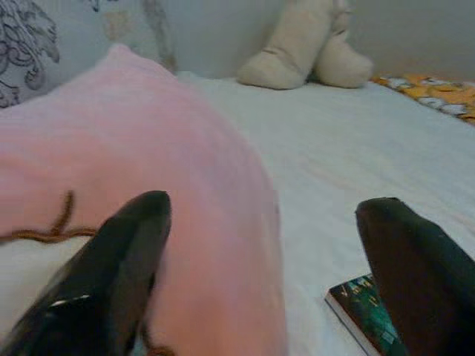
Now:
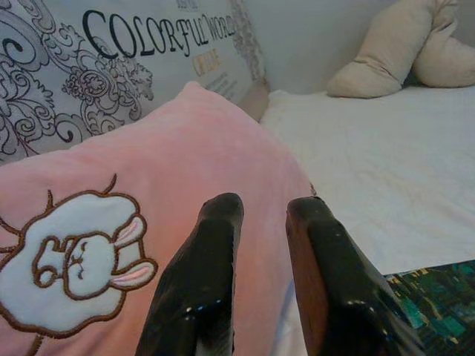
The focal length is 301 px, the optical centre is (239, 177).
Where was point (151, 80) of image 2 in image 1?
[54, 33]
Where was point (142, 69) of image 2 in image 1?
[41, 13]
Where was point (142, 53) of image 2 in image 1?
out of view
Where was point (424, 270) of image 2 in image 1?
hidden
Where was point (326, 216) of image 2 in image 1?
on the gripper
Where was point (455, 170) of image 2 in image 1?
[372, 165]
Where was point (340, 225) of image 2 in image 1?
on the gripper
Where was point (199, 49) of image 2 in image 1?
[109, 6]
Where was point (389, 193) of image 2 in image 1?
[327, 188]
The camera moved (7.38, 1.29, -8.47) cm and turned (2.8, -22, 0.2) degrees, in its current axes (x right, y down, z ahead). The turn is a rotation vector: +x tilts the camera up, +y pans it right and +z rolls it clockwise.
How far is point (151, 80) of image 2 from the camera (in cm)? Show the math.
In image 1: (54, 33)
Lens distortion: small
Without the rotation = (54, 33) rotated by (-2.8, 22, -0.2) degrees = (190, 69)
Parallax in x = 190 − 151 = 39 px
Pixels from centre = 190 − 239 = -49 px
Depth = (focal length × move right − pixels from centre × move ahead) / parallax = (301 × 7.38 − (-49) × (-8.47)) / 39 = (2221.38 − 415.03) / 39 = 1806.35 / 39 = 46.3 cm
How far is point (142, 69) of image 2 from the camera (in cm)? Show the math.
In image 1: (41, 13)
Lens distortion: small
Without the rotation = (41, 13) rotated by (-2.8, 22, -0.2) degrees = (181, 54)
Parallax in x = 181 − 142 = 39 px
Pixels from centre = 181 − 239 = -58 px
Depth = (focal length × move right − pixels from centre × move ahead) / parallax = (301 × 7.38 − (-58) × (-8.47)) / 39 = (2221.38 − 491.26) / 39 = 1730.12 / 39 = 44.4 cm
